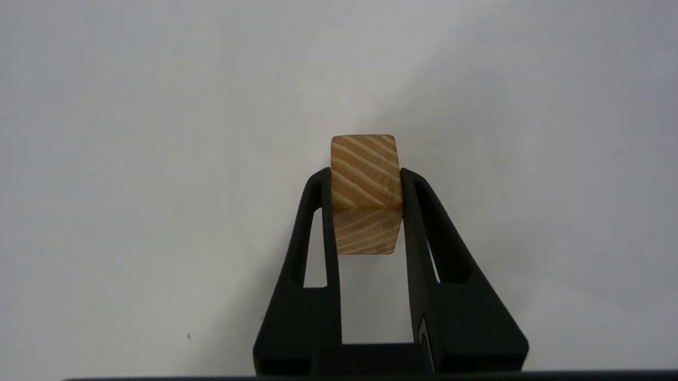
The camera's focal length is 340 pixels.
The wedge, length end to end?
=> about 1.9 in
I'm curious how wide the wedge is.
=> about 1.0 in
